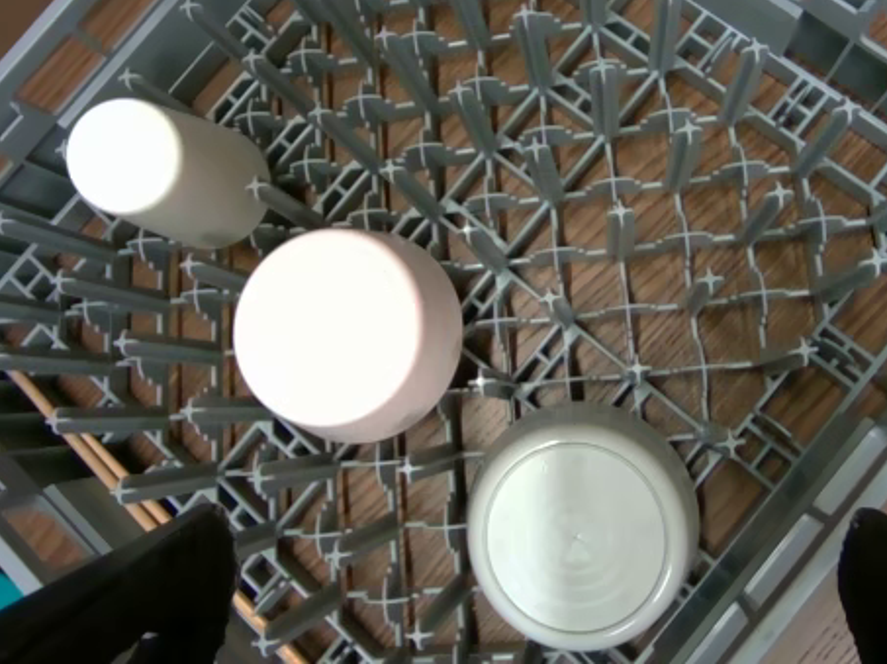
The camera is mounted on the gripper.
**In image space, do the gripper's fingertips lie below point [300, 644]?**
no

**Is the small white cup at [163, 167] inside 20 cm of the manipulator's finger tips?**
no

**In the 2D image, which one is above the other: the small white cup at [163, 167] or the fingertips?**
the small white cup at [163, 167]

